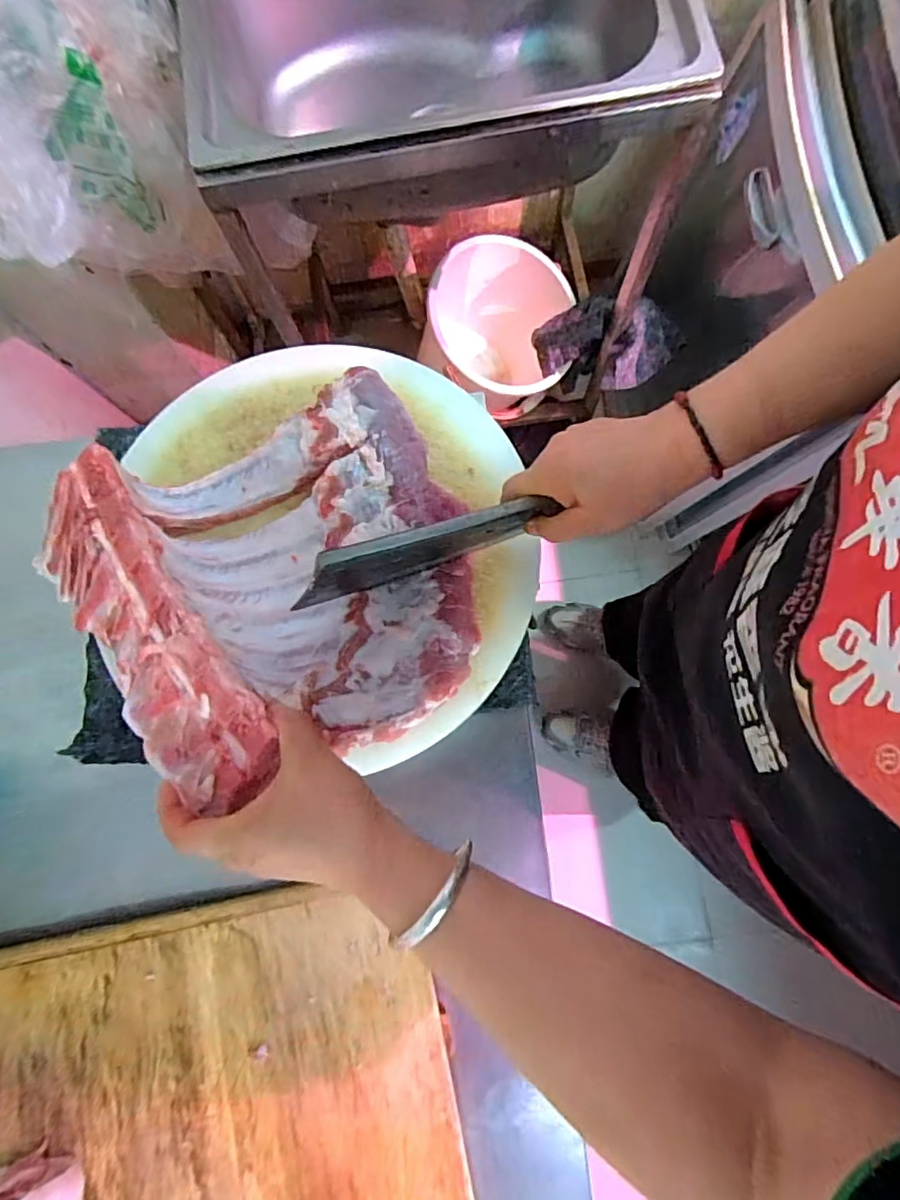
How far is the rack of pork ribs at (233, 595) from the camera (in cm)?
43.4
